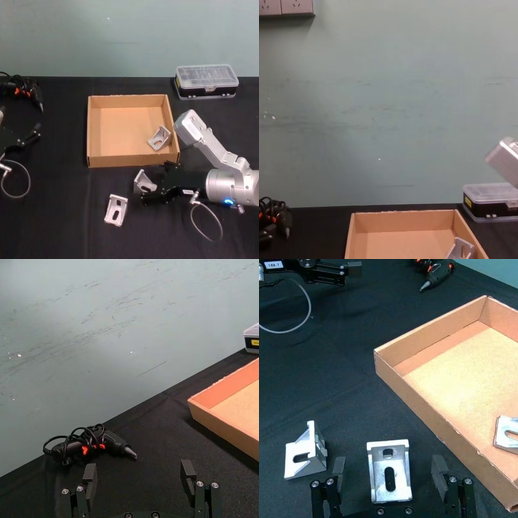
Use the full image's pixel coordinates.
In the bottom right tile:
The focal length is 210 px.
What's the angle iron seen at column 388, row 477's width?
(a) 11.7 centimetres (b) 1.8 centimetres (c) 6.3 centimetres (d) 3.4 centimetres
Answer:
(d) 3.4 centimetres
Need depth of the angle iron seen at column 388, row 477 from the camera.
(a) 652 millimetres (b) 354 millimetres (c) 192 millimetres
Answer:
(c) 192 millimetres
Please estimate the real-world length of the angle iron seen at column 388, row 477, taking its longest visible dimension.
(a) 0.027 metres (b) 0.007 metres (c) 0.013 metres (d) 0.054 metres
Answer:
(d) 0.054 metres
